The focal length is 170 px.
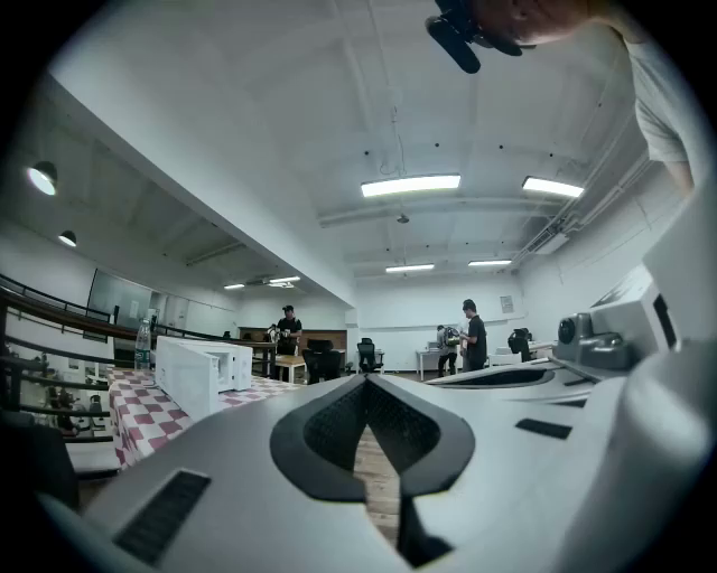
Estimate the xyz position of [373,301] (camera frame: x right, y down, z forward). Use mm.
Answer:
(386, 390, 5411)

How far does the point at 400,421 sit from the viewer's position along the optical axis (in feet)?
0.23

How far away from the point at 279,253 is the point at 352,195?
67.26 inches

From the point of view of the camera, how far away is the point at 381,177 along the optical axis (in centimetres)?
250.1

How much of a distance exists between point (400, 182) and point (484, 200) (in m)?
2.08

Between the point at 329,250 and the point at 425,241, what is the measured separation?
93.27 inches

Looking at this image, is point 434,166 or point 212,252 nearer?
point 434,166

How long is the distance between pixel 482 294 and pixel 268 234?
5866 millimetres

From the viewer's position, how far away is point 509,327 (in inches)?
169.10

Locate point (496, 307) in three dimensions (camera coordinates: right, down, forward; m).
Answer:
(4.316, 0.564, 4.560)

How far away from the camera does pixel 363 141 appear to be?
1.92 metres

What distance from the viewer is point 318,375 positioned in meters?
2.01

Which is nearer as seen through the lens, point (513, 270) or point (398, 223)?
point (398, 223)

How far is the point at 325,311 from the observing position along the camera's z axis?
5.61 metres

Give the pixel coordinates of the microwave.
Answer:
(202, 370)

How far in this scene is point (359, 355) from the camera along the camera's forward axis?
405.5 centimetres

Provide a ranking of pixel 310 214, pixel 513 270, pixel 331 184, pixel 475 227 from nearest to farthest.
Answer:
pixel 331 184 < pixel 310 214 < pixel 475 227 < pixel 513 270

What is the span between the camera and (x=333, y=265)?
3971mm
